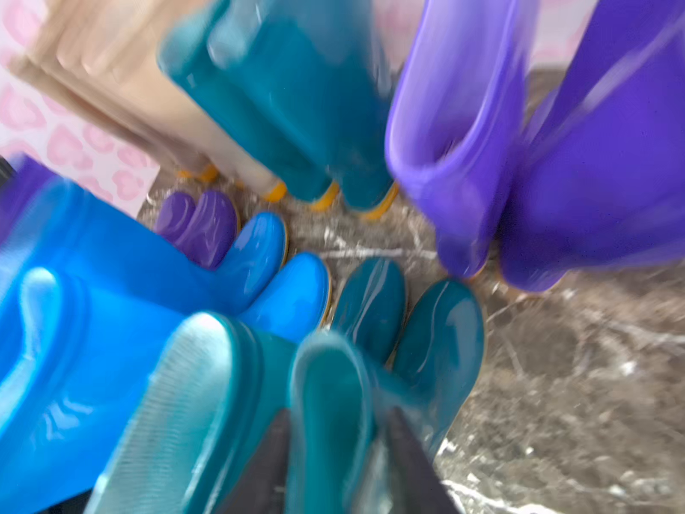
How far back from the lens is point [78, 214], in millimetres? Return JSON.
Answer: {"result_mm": 210}
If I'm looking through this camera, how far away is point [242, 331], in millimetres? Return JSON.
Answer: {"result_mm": 115}
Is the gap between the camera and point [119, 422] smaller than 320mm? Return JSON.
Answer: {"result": true}
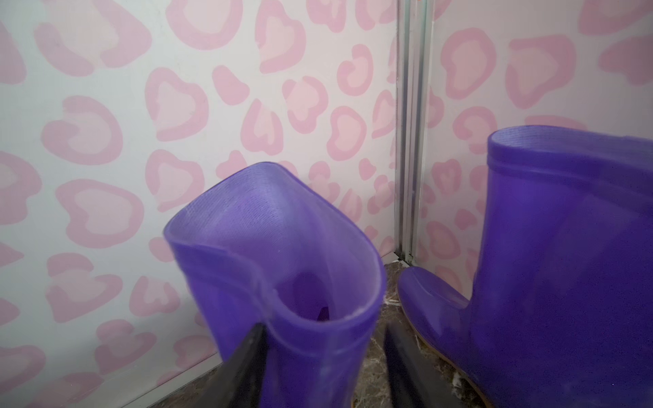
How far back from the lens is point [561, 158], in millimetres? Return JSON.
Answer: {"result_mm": 133}
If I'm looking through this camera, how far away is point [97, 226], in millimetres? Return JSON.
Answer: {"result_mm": 241}
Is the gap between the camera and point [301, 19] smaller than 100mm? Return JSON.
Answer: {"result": false}
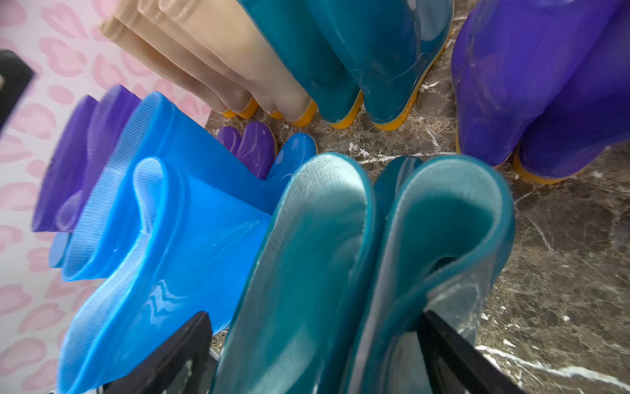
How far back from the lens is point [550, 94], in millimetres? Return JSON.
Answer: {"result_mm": 139}
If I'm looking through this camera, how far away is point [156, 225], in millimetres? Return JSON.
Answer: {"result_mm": 141}
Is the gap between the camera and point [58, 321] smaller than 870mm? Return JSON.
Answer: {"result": true}
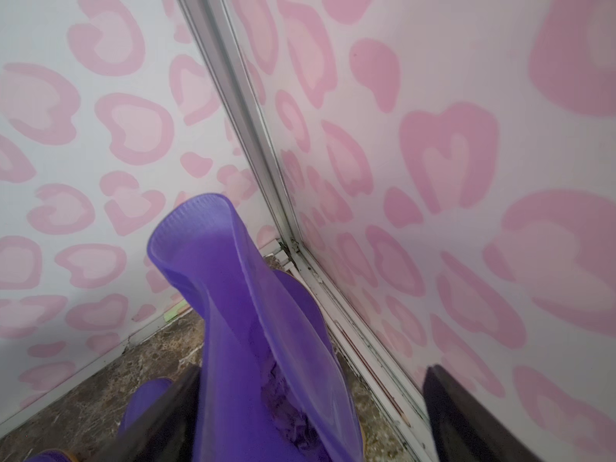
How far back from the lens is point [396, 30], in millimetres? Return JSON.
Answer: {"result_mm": 113}
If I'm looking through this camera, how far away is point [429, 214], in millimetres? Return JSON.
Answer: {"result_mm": 158}
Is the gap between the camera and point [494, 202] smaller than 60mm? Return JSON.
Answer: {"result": false}
